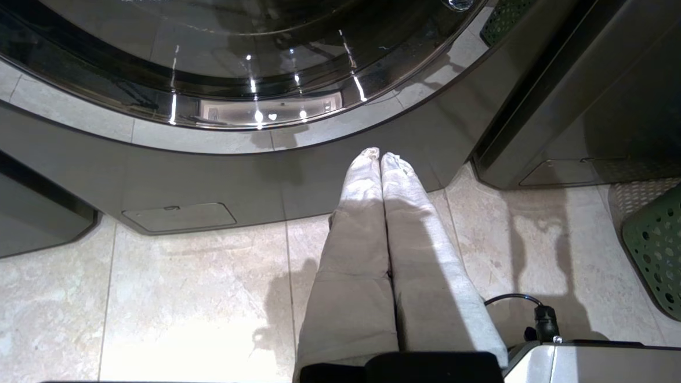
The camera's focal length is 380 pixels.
The estimated depth of the spot at (572, 119) from the camera is 553 millimeters.
The estimated depth of the spot at (87, 48) from the camera is 327 millimeters.
The estimated depth of the spot at (200, 65) from the camera is 365 millimeters.
The estimated depth of the spot at (377, 35) from the camera is 367 millimeters.
The estimated depth of the spot at (111, 336) from the camera is 678 millimeters.
The estimated depth of the spot at (0, 104) from the camera is 352 millimeters.
Measured point to point, the spot at (0, 104) and the spot at (200, 65) are 185 millimeters apart.
Straight-line distance, the spot at (87, 48) to the spot at (111, 336): 552 millimeters.
